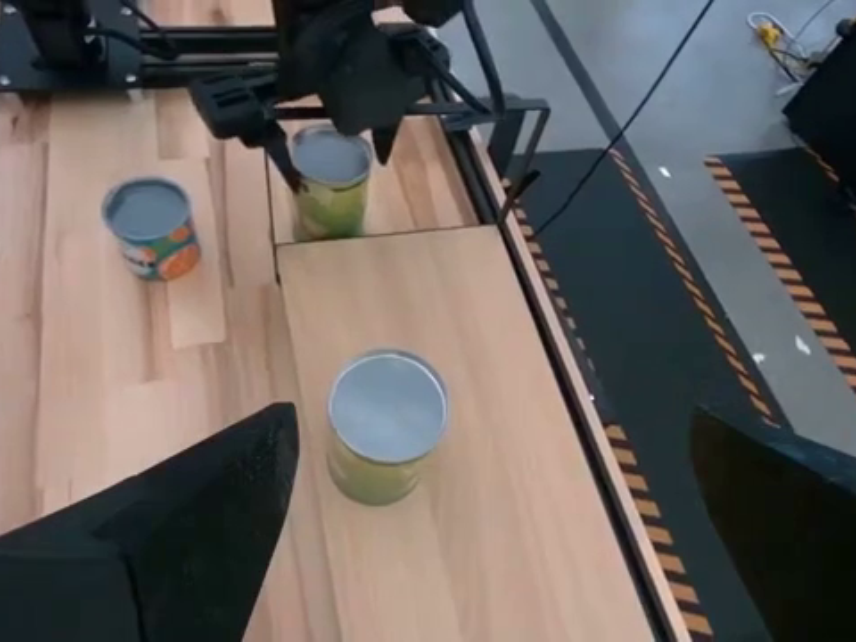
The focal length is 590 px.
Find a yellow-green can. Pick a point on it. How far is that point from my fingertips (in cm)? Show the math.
Where the fingertips would meet: pixel (504, 426), depth ≈ 10.9 cm
Yellow-green can: pixel (330, 154), depth ≈ 46.9 cm
Forward = object depth − fingertip depth = 46.9 − 10.9 = 36.0 cm
Right of the fingertips ≈ -10.5 cm
Down from the fingertips ≈ -15.7 cm
Total distance = √(forward² + right² + down²) = √(36.0² + (-10.5)² + (-15.7)²) = 40.7 cm
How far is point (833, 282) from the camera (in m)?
1.91
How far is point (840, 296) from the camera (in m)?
1.88
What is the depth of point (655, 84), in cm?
216.3
